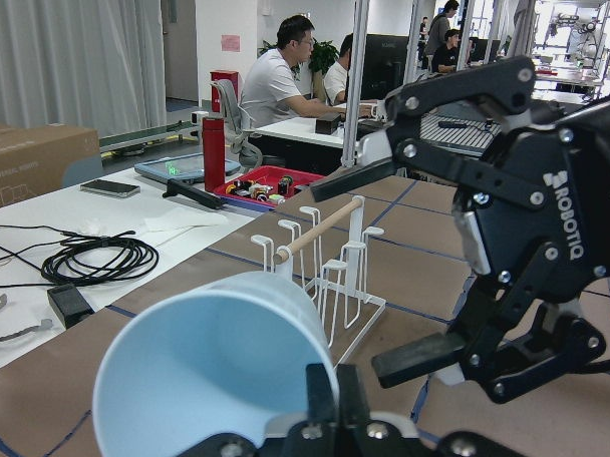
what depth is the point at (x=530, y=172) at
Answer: Roughly 7.6 inches
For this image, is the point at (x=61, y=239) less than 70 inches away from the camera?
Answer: Yes
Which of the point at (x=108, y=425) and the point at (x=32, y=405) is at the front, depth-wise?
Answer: The point at (x=108, y=425)
